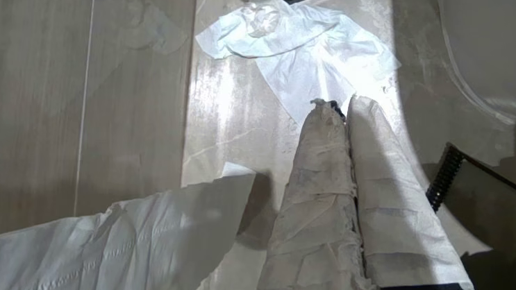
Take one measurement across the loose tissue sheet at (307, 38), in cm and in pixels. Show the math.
Physical size ≈ 13.3 cm
Endpoints: (271, 88), (329, 10)
Size in the image = √((329 − 271)² + (88 − 10)²) = 97 px
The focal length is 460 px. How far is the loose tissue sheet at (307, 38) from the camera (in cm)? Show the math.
Distance from the camera = focal length × physical size ÷ size in the image = 460 × 13.3 ÷ 97 = 63.1 cm
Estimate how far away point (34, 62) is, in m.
0.290
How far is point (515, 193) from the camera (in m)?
0.608
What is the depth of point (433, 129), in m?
0.614
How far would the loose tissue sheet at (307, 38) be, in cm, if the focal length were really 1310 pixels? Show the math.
Distance from the camera = focal length × physical size ÷ size in the image = 1310 × 13.3 ÷ 97 = 179.6 cm
